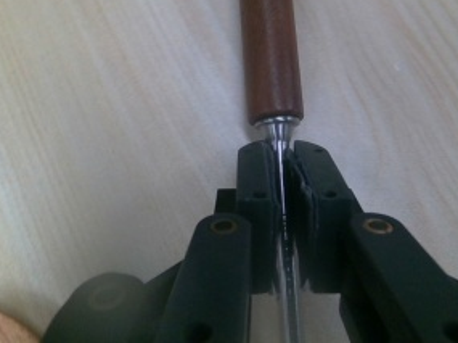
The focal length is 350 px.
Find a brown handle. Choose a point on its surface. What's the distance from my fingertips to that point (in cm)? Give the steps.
Where the fingertips would meet: pixel (278, 169), depth ≈ 11.2 cm
Brown handle: pixel (269, 28), depth ≈ 9.4 cm
Forward = object depth - fingertip depth = 9.4 - 11.2 = -1.8 cm
Right of the fingertips ≈ -0.4 cm
Down from the fingertips ≈ -3.9 cm
Distance = sqrt(forward^2 + right^2 + down^2) = sqrt((-1.8)^2 + (-0.4)^2 + (-3.9)^2) = 4.3 cm
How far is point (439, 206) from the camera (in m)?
0.11
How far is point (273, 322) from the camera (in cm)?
8.9
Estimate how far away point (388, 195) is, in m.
0.11
